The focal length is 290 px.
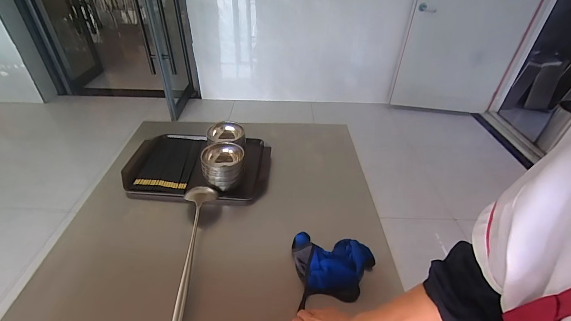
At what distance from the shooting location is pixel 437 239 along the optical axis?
180.6 cm

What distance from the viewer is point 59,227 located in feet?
5.694

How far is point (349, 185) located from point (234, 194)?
35.1 centimetres

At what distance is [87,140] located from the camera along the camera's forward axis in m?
2.084

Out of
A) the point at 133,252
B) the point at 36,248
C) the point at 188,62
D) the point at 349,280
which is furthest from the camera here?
the point at 188,62

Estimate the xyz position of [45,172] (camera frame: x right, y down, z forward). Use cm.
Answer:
(-150.3, 7.6, 183.5)

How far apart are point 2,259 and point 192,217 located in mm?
1506

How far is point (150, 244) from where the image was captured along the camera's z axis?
0.887m

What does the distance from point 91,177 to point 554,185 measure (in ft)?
7.368

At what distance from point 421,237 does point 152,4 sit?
2.329 meters

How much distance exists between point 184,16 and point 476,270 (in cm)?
256.9

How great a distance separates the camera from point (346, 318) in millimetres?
480

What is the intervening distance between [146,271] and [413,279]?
1.408 meters

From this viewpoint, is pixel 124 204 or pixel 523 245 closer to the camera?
pixel 523 245

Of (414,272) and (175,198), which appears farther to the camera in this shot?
(414,272)

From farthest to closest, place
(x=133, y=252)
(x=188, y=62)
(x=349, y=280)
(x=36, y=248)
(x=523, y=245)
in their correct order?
(x=188, y=62), (x=36, y=248), (x=133, y=252), (x=349, y=280), (x=523, y=245)

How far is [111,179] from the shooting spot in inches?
32.69

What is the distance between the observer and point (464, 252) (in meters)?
0.423

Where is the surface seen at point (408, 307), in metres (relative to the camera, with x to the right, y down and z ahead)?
(0.179, 0.214, 0.427)

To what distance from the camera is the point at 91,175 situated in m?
1.928

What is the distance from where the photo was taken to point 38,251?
65.07 inches

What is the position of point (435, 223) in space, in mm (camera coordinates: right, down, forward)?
(958, 400, 1870)

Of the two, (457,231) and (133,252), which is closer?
(133,252)
